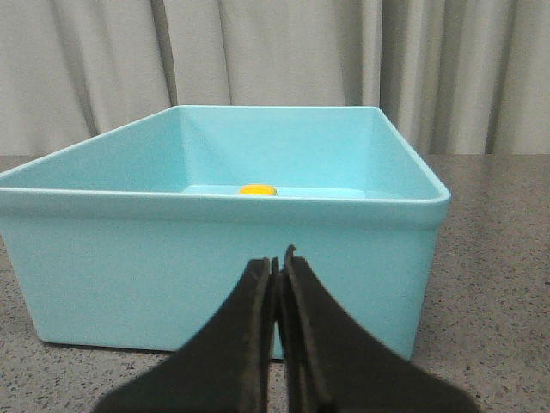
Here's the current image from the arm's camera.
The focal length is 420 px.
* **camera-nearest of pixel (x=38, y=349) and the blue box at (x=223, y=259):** the blue box at (x=223, y=259)
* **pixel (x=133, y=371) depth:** 0.233 metres
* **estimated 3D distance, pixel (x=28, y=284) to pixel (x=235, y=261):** 0.117 metres
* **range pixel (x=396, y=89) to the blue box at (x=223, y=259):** 0.551 metres
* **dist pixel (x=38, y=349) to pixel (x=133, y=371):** 0.065 metres
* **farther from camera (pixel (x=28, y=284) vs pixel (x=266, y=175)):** pixel (x=266, y=175)
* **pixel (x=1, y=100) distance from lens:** 0.678 metres
